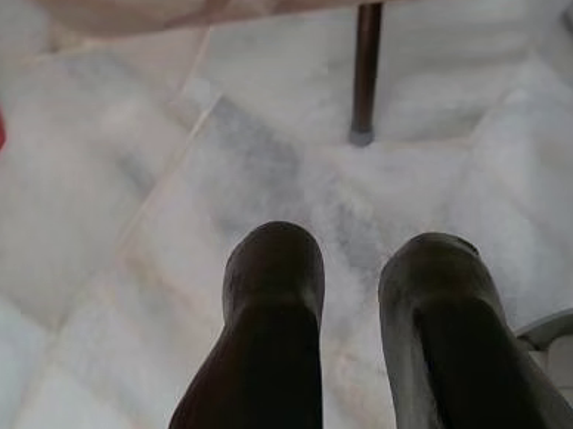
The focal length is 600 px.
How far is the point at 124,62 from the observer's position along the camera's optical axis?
0.680 m

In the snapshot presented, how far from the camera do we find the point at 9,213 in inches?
27.47

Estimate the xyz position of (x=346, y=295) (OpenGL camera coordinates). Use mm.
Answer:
(65, -89, -638)

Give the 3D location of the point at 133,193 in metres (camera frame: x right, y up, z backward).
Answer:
(-0.172, 0.023, -0.676)

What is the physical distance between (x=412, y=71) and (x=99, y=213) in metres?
0.382

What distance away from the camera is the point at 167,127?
2.201 feet

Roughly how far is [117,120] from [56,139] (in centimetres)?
7.6

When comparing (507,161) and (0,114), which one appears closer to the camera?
(507,161)

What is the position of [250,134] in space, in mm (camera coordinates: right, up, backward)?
(-40, 87, -657)

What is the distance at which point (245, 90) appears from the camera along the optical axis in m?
0.658

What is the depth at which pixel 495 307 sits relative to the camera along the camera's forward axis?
0.285 ft

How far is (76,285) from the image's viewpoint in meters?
0.683

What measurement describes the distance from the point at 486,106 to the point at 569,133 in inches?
3.55

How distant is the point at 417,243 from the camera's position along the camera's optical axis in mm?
124

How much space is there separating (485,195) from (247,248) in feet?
1.794

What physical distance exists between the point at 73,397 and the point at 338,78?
46.9cm

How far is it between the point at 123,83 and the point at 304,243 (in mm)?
611

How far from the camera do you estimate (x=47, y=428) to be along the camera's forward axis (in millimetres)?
683

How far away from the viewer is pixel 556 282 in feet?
1.986
